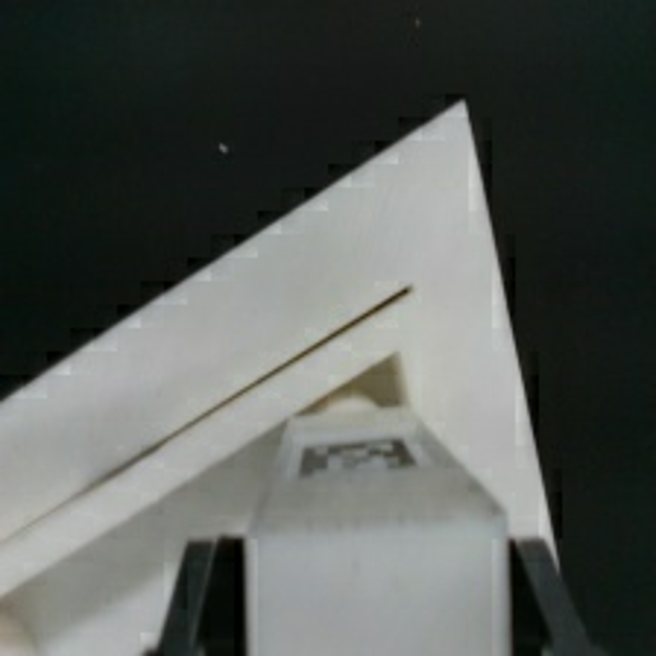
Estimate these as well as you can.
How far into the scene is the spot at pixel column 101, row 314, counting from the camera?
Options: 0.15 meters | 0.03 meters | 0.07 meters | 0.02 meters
0.15 meters
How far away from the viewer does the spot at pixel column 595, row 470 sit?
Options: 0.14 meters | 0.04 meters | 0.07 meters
0.14 meters
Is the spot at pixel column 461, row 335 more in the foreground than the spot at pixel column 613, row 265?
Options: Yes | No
Yes
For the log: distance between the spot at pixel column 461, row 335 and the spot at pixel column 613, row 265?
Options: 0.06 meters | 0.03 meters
0.06 meters
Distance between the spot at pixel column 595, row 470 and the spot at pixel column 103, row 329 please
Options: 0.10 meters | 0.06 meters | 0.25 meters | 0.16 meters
0.16 meters
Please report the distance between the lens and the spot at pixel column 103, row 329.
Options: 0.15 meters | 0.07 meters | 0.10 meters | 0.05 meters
0.15 meters
